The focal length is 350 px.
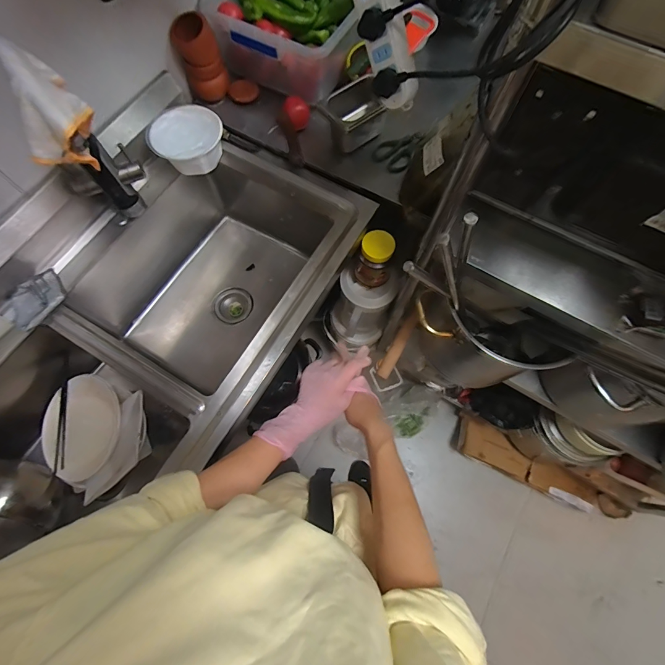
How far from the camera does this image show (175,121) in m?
0.86

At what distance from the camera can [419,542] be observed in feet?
1.25

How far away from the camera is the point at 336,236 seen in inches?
31.83

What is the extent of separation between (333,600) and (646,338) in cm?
65.0

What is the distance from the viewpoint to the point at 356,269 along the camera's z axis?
944 millimetres

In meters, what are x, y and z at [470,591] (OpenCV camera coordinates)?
(0.480, 0.905, 1.234)

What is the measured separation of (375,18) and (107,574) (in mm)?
632

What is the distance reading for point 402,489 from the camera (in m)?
0.42

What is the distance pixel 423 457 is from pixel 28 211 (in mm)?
1383

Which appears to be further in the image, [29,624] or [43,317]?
[43,317]

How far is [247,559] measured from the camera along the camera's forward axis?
28.1 centimetres

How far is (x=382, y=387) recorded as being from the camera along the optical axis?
46.32 inches

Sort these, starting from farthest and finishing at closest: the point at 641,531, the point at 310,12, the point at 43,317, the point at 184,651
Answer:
1. the point at 641,531
2. the point at 310,12
3. the point at 43,317
4. the point at 184,651

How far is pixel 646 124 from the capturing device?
45.4cm

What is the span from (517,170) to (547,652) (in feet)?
5.22

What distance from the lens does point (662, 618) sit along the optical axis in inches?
48.60

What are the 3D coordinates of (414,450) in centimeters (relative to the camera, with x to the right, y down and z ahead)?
(31.8, 45.7, 137.3)

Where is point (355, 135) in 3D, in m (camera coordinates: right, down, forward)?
(0.056, -0.475, 0.853)

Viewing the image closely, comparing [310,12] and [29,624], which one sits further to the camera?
[310,12]

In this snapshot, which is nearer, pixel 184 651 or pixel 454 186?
pixel 184 651

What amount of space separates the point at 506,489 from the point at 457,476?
0.18 metres

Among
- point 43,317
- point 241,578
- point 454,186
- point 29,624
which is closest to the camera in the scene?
point 29,624

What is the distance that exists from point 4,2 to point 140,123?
27.4 centimetres
